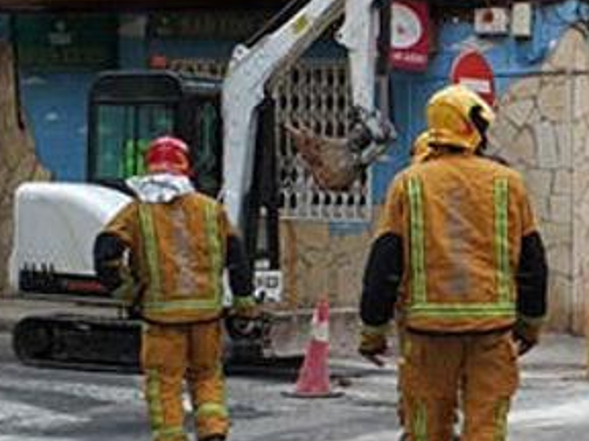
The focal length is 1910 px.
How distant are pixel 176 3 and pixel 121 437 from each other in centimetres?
872

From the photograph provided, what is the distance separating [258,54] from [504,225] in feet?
23.7

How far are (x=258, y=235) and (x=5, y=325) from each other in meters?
4.26

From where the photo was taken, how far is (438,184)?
7.35 meters

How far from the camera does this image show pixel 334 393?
43.7ft

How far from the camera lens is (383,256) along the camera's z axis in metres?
7.32

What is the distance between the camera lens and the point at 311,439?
11426 mm

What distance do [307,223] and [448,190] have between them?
11722 millimetres

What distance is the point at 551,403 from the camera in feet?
43.7

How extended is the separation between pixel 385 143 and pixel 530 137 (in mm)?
4101

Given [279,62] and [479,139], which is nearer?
[479,139]

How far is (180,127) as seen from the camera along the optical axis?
14.9 meters

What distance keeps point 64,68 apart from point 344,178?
7.21 m

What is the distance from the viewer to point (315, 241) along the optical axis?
18994mm

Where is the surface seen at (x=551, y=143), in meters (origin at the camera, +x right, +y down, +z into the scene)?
(2.37, -0.71, 17.52)

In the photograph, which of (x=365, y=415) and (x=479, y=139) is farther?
(x=365, y=415)

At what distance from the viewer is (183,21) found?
19600mm

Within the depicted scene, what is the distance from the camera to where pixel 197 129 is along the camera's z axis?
15.0 metres

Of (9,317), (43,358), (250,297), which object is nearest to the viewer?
(250,297)

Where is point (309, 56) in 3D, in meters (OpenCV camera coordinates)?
(0.15, -1.60, 18.67)

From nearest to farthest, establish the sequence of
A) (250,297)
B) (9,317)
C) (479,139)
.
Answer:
1. (479,139)
2. (250,297)
3. (9,317)

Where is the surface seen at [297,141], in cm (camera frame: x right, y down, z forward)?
(2, -59, 1431)
